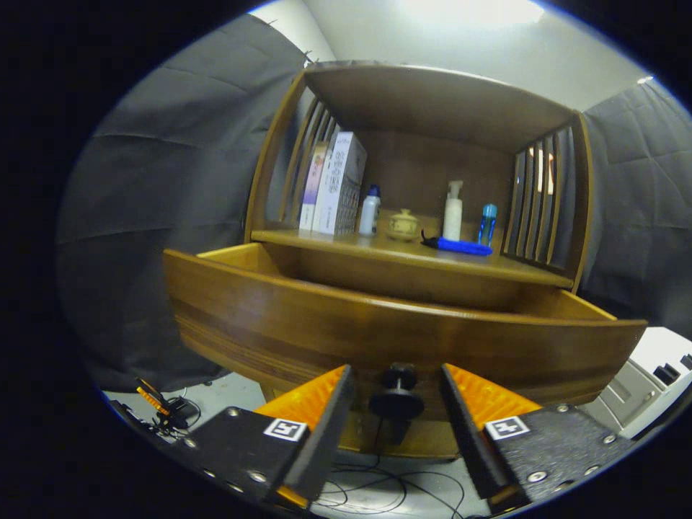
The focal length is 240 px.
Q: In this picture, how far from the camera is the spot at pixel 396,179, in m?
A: 0.61
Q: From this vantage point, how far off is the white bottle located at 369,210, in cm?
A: 51
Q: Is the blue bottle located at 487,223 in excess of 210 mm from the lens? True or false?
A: True.
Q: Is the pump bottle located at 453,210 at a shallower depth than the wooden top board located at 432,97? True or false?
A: False.
